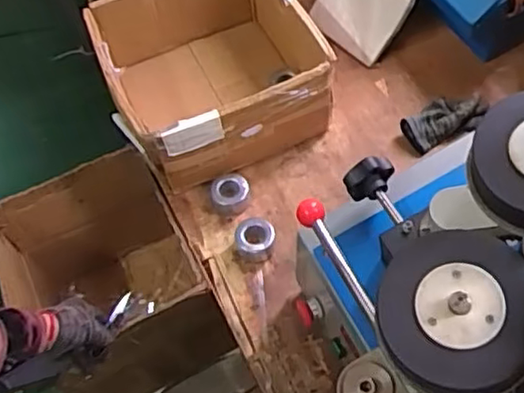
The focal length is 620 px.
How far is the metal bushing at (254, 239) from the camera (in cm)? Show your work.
Opposite edges: (254, 217), (254, 262)
Actual size ≈ 7.1 cm
Apparent size = 262 - 217 = 45 px
Depth = focal length × actual size / apparent size = 620 × 7.1 / 45 = 97.8 cm
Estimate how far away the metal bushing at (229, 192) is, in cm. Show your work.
Opposite edges: (230, 173), (230, 215)
Actual size ≈ 6.9 cm
Apparent size = 215 - 173 = 42 px
Depth = focal length × actual size / apparent size = 620 × 6.9 / 42 = 101.9 cm
